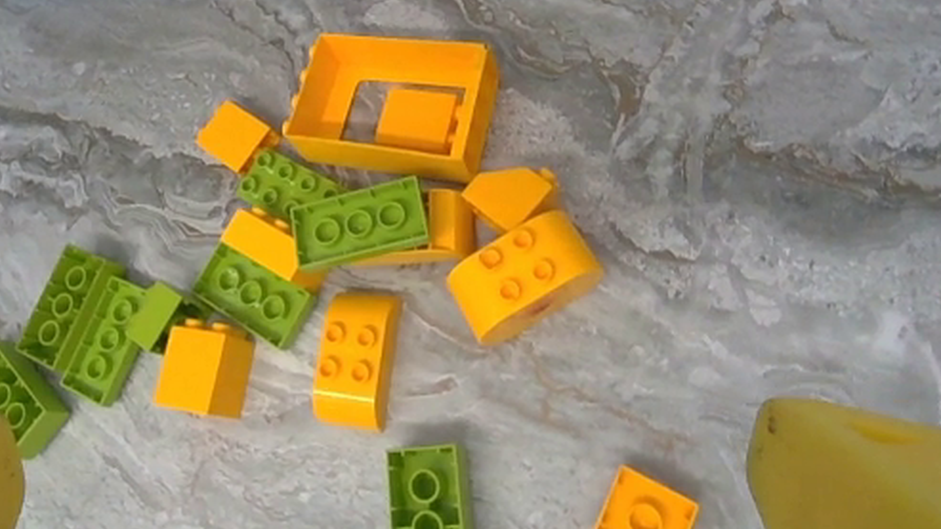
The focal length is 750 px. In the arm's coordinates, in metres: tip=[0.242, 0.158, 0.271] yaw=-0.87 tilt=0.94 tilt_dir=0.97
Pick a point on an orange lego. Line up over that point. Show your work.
Orange lego: pixel (648, 520)
Where the gripper would land: (594, 492)
Offset right in the image ≈ 0.019 m
Offset up in the image ≈ -0.011 m
Image right, in the arm's axes = (cos(yaw), sin(yaw)) = (cos(-0.87), sin(-0.87)) = (0.645, -0.764)
Image up, in the arm's axes = (-sin(yaw), cos(yaw)) = (0.764, 0.645)
Move = offset right × image right + offset up × image up = 0.019 × (0.645, -0.764) + (-0.011) × (0.764, 0.645) = (0.004, -0.022) m
Goal = tip + move = (0.242, 0.158) + (0.004, -0.022) = (0.246, 0.136) m
Distance to move = √(0.004² + (-0.022)²) = 0.022 m
Lined up before the move (within 0.02 m)? 0.022 ≥ 0.02, so no
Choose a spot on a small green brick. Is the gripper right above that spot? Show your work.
Small green brick: pixel (376, 220)
Where the gripper would land: (594, 492)
Offset right in the image ≈ -0.080 m
Offset up in the image ≈ 0.118 m
Image right, in the arm's axes = (cos(yaw), sin(yaw)) = (cos(-0.87), sin(-0.87)) = (0.645, -0.764)
Image up, in the arm's axes = (-sin(yaw), cos(yaw)) = (0.764, 0.645)
Move = offset right × image right + offset up × image up = -0.080 × (0.645, -0.764) + 0.118 × (0.764, 0.645) = (0.039, 0.137) m
Goal = tip + move = (0.242, 0.158) + (0.039, 0.137) = (0.281, 0.295) m
Distance to move = √(0.039² + 0.137²) = 0.142 m
Lined up (within 0.02 m)? 0.142 ≥ 0.02, so no
